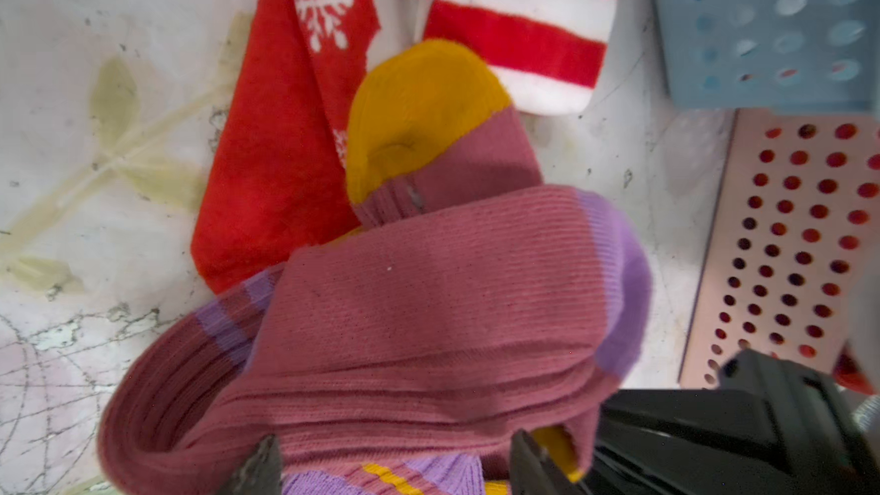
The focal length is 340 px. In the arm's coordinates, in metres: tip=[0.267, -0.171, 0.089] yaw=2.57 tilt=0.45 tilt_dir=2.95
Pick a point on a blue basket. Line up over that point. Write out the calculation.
Blue basket: pixel (768, 39)
Going straight down, the gripper lands at: (396, 452)
Gap right in the picture ≈ 0.188 m
Gap up in the picture ≈ 0.120 m
Picture right, in the arm's axes = (cos(yaw), sin(yaw)) = (cos(2.57), sin(2.57)) = (-0.841, 0.541)
Picture up, in the arm's axes = (-sin(yaw), cos(yaw)) = (-0.541, -0.841)
Move = gap right × picture right + gap up × picture up = 0.188 × (-0.841, 0.541) + 0.120 × (-0.541, -0.841) = (-0.223, 0.001) m
Goal = tip + move = (0.267, -0.171) + (-0.223, 0.001) = (0.044, -0.170) m
Distance to move = √((-0.223)² + 0.001²) = 0.223 m
Lined up before the move (within 0.02 m)? 0.223 ≥ 0.02, so no
